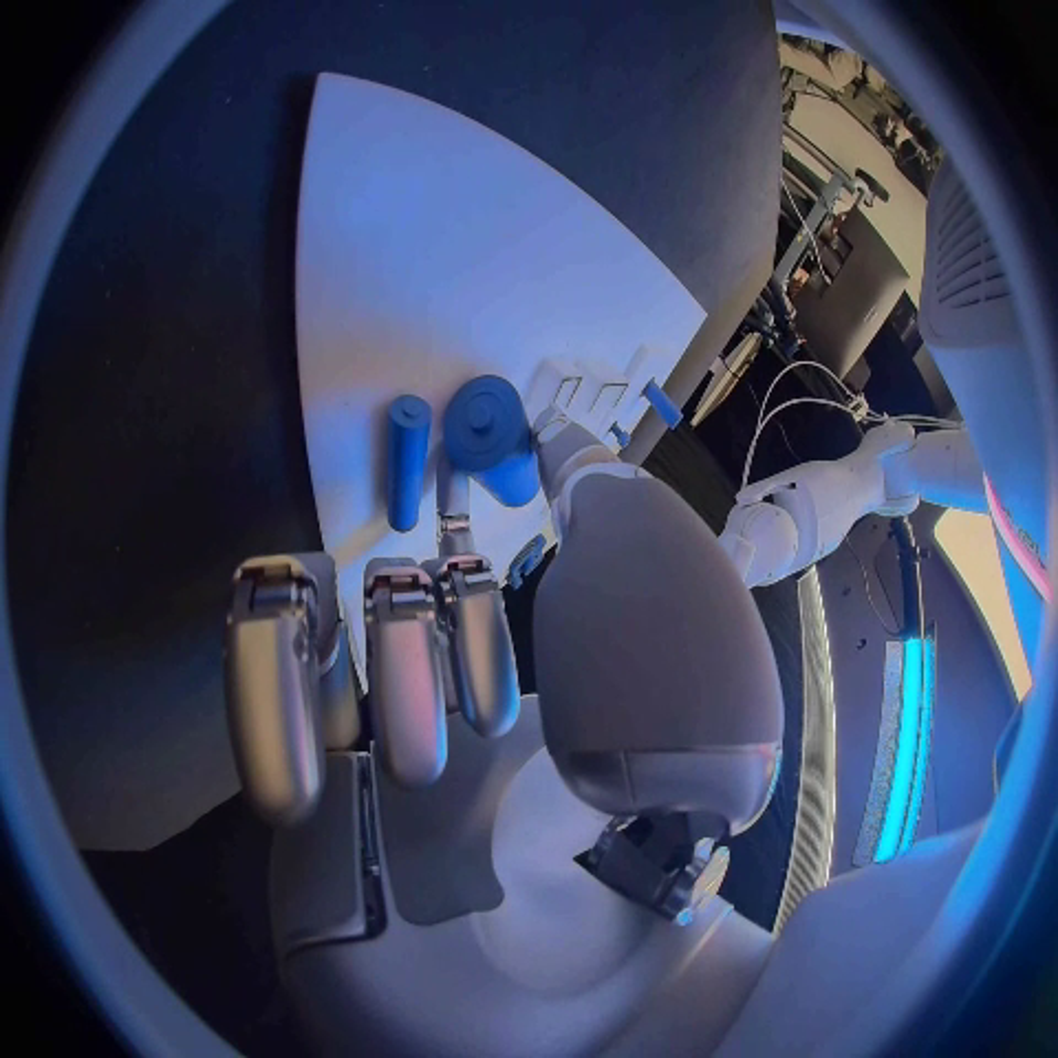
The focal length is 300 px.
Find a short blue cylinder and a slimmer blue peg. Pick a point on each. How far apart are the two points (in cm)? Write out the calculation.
Short blue cylinder: pixel (490, 435), depth ~ 11.8 cm
Slimmer blue peg: pixel (408, 457), depth ~ 9.4 cm
Offset in the image plane ~ 2.7 cm
Depth offset = 11.8 - 9.4 = 2.4 cm
Distance = sqrt(offset in the image plane**2 + depth offset**2) = sqrt(2.7**2 + 2.4**2) = 3.6 cm
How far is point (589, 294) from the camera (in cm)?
12.8
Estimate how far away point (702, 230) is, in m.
0.158
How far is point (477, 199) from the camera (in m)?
0.064
